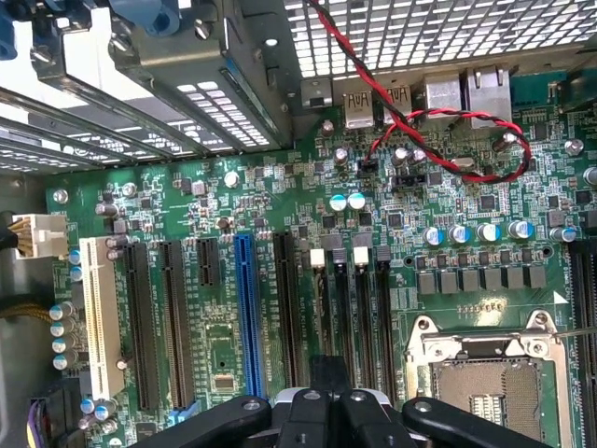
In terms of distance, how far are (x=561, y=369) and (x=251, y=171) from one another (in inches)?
7.26

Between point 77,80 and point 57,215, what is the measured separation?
0.446ft

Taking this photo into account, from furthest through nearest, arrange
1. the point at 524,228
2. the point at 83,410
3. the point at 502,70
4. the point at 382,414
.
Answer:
1. the point at 83,410
2. the point at 524,228
3. the point at 502,70
4. the point at 382,414

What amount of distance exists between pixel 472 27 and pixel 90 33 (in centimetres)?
11.6

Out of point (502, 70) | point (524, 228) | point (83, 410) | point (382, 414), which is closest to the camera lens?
point (382, 414)

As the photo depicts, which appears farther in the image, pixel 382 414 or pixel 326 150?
pixel 326 150

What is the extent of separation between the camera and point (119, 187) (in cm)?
20.4

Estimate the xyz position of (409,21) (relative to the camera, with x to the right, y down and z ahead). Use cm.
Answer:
(3.6, -6.5, 11.5)

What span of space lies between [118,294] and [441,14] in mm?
200

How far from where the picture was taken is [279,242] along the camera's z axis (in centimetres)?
18.5

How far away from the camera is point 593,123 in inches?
6.94

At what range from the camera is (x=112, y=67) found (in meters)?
0.09

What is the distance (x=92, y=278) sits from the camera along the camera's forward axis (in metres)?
0.19

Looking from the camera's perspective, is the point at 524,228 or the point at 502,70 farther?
the point at 524,228

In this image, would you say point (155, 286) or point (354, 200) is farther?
point (155, 286)

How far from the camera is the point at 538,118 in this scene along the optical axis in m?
0.18

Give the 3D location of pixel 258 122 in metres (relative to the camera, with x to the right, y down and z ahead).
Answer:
(-0.015, -0.041, 0.143)

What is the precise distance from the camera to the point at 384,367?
0.19 metres

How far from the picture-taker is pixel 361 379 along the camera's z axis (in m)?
0.19

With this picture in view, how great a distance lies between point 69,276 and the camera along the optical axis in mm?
208

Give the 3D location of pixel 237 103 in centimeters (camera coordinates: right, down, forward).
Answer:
(-1.9, -4.0, 11.8)

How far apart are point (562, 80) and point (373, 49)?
104 millimetres

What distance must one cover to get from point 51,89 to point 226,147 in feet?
0.30
